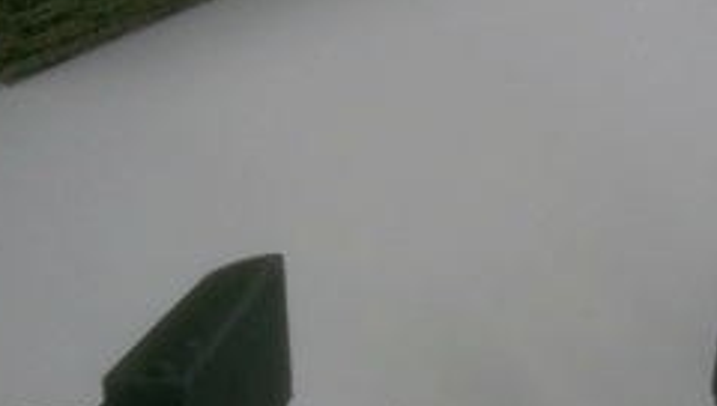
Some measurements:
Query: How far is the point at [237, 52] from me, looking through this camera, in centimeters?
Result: 33.3cm
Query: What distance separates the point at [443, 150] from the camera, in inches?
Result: 10.5in
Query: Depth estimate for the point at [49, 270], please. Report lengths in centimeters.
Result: 25.3cm
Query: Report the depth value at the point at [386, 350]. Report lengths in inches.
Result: 8.2in
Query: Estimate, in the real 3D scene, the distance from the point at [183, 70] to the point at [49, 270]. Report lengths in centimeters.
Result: 12.0cm
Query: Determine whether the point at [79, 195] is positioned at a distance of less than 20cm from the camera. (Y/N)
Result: N
